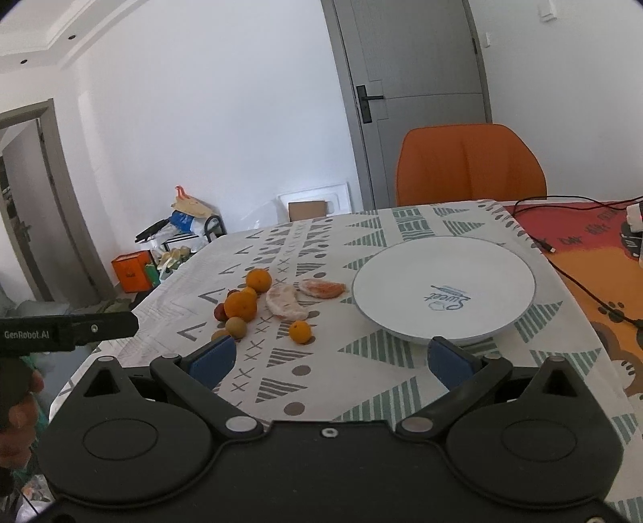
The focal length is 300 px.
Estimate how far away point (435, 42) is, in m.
1.337
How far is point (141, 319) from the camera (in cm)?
44.1
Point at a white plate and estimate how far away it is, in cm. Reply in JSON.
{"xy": [461, 289], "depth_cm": 34.2}
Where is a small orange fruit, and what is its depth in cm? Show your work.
Location: (240, 304)
Edges: (224, 302), (257, 309)
Apparent size = sqrt((257 - 224)^2 + (309 - 302)^2) = 34 px
True size: about 4.4 cm
Depth = focal length * true size / apparent size = 300 * 4.4 / 34 = 38.8 cm
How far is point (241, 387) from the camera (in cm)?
27.8
